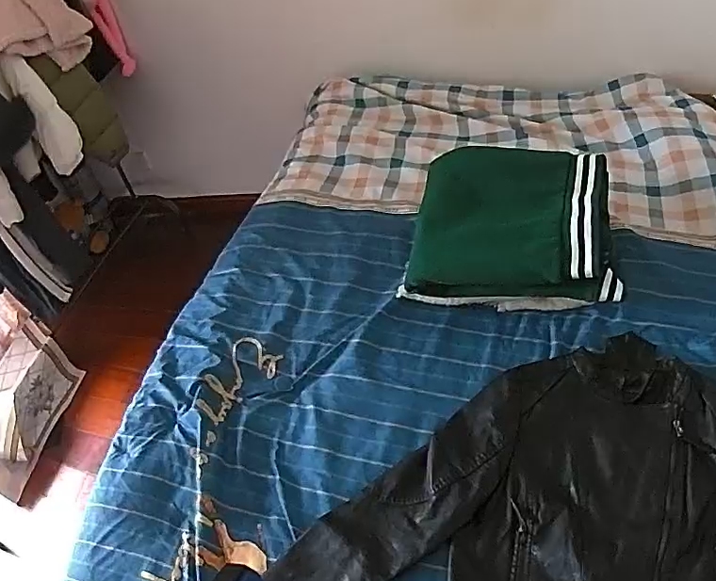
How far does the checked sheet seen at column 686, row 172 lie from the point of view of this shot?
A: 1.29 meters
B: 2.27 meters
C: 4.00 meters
A: 1.29 meters
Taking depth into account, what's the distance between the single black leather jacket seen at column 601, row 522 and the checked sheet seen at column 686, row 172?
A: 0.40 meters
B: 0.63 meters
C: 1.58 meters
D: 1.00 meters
D: 1.00 meters
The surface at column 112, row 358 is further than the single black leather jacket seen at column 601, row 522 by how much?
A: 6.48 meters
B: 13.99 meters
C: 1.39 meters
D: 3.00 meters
C: 1.39 meters
